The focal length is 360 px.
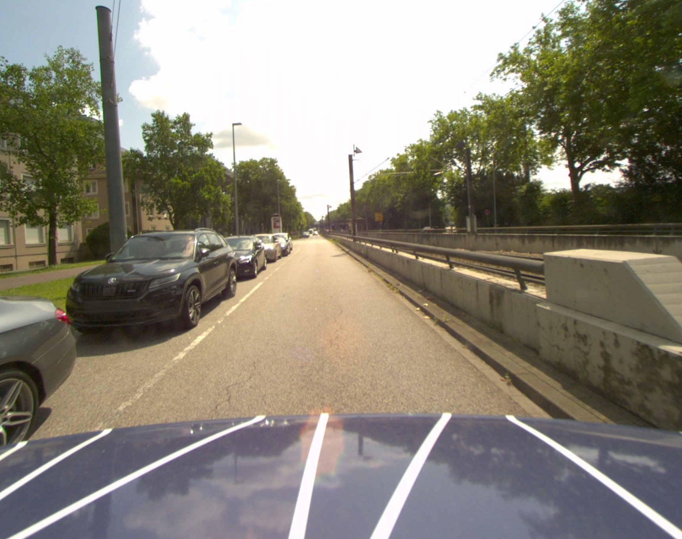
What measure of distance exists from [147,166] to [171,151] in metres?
3.18

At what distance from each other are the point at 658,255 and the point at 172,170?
41.1 metres

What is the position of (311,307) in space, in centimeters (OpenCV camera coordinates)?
(-68, 80, 794)

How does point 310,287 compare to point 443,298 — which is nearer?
point 443,298

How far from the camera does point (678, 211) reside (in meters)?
22.5

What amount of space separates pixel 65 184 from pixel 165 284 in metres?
21.3

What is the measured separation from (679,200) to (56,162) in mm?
38427

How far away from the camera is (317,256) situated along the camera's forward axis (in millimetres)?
23050

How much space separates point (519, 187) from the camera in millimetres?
39703

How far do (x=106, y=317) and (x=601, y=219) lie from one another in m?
33.5

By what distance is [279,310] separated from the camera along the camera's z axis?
7737 mm

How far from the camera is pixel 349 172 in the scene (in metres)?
25.0

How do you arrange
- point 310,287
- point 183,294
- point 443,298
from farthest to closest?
point 310,287 > point 443,298 > point 183,294

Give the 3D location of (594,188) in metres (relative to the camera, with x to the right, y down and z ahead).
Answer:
(21.16, -6.90, 30.84)

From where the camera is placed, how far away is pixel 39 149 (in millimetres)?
24445

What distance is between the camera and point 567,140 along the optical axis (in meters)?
27.6

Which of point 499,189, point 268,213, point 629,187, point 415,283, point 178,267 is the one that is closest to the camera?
point 178,267

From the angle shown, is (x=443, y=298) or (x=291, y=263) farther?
(x=291, y=263)

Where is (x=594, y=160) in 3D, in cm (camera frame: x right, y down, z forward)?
(1993, -865, 2882)

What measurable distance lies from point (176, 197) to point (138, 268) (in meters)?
38.7

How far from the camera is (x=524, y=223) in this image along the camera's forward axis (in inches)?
1457

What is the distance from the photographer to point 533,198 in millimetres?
35112

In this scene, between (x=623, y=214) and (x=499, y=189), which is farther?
(x=499, y=189)
